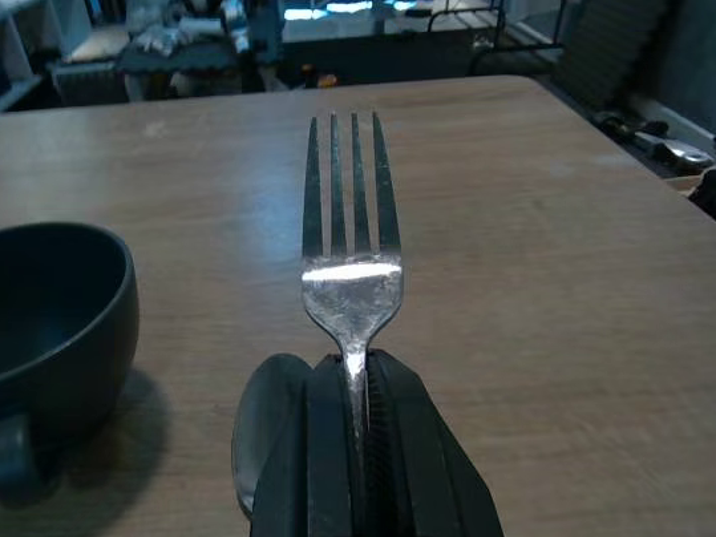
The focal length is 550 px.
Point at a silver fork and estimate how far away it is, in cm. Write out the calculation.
Location: (352, 291)
Endpoints: (303, 294), (401, 294)
Apparent size = 401 - 303 = 98 px
Actual size ~ 2.1 cm
Depth = focal length * actual size / apparent size = 550 * 2.1 / 98 = 11.8 cm
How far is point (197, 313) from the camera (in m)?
0.28
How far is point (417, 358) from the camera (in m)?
0.24
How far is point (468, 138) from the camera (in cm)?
44.6
